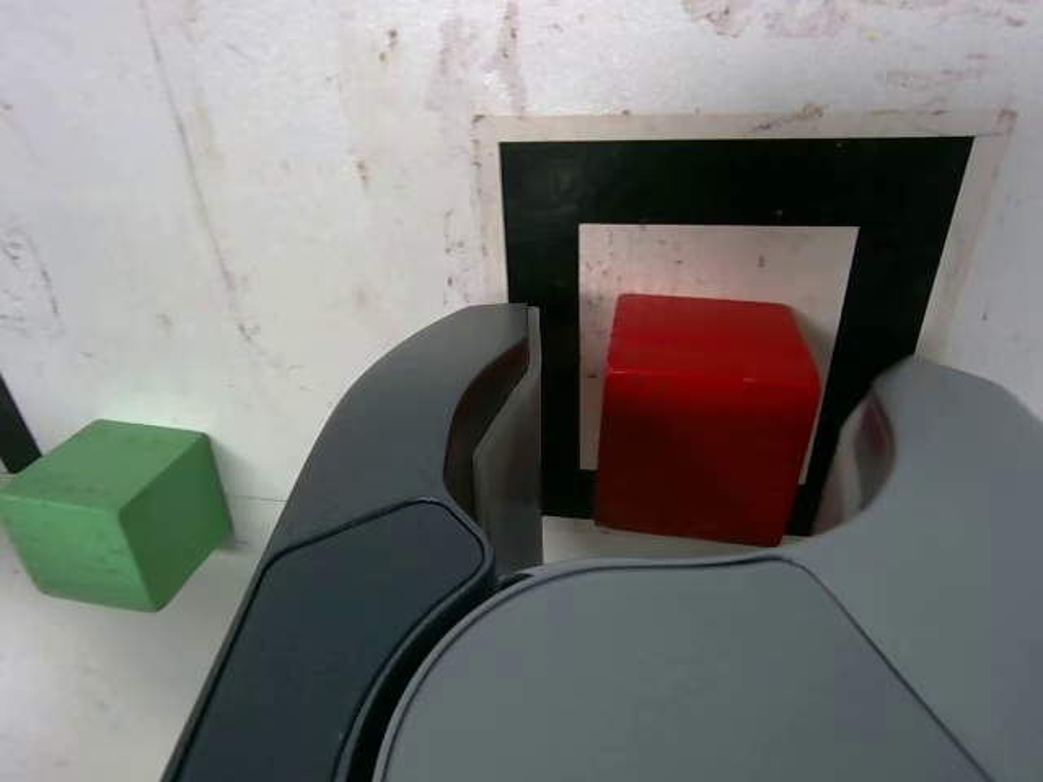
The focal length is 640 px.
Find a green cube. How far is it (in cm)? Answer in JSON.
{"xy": [111, 509], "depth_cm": 16.8}
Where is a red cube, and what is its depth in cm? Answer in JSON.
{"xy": [704, 416], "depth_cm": 12.0}
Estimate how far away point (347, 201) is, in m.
0.153
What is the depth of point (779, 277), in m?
0.143
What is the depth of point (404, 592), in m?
0.067
